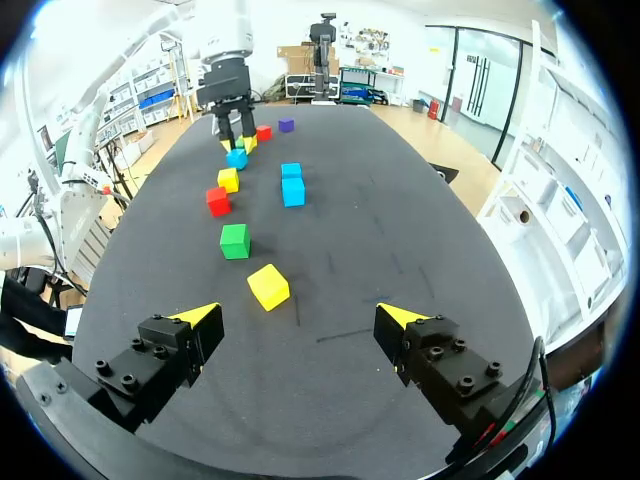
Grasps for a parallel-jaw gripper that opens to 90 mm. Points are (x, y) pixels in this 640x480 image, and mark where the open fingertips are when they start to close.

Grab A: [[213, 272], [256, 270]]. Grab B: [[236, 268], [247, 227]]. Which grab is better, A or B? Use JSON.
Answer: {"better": "B", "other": "misses"}

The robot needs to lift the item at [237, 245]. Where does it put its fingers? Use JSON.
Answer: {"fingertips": [[219, 247], [258, 245]]}

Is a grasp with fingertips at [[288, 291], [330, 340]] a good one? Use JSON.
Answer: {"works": false, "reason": "finger_hits_object"}

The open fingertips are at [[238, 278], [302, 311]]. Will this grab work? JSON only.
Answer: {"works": true}

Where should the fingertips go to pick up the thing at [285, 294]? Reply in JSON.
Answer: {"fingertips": [[249, 306], [289, 278]]}

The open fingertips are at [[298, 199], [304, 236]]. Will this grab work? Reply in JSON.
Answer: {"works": false, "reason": "finger_hits_object"}

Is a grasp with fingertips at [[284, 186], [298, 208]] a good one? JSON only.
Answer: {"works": true}

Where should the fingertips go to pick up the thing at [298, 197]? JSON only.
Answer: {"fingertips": [[276, 197], [310, 194]]}

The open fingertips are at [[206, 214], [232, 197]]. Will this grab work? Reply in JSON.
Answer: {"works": true}

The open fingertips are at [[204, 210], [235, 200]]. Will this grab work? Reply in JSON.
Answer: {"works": true}

